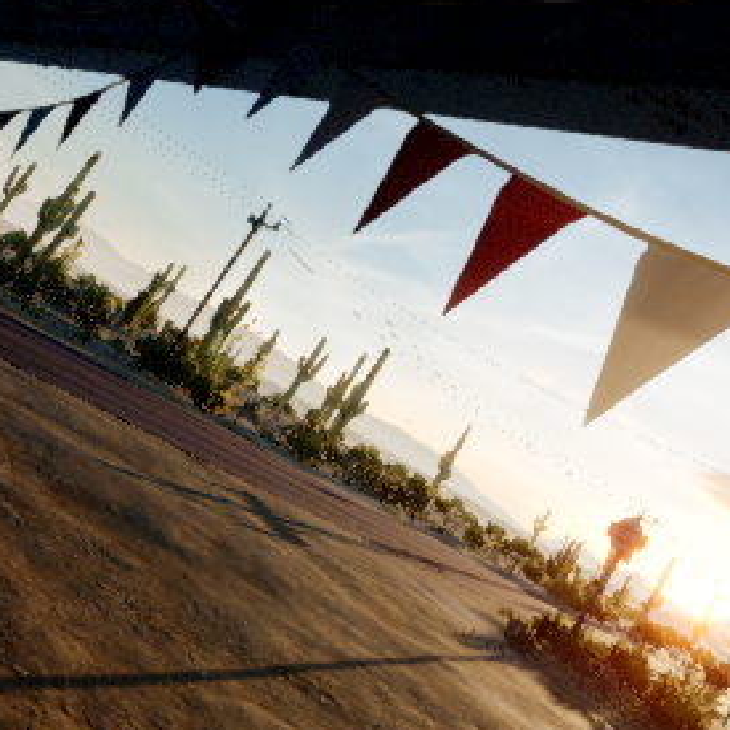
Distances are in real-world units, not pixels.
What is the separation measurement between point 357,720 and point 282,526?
9.03 metres

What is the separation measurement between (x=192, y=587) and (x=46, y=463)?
3050 mm

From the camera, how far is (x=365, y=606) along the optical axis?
16.8 m

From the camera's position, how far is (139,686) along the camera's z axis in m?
8.20

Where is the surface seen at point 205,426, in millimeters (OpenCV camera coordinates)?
(-5206, 1878, 29080)

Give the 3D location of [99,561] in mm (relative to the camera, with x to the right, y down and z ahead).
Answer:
(-3130, 2281, 10675)

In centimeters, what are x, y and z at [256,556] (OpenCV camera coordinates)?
(-180, 318, 1511)

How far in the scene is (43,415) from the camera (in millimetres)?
15536

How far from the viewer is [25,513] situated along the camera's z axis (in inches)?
420

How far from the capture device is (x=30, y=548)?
9.81 metres

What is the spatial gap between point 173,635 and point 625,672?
24.0m

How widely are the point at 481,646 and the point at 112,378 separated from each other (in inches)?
524

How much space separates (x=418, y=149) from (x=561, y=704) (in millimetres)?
19578

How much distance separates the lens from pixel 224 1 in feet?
11.0

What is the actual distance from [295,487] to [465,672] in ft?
40.0

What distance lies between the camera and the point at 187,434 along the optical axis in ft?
78.3

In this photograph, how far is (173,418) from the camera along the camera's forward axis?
25621mm

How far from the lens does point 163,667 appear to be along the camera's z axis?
8879 millimetres
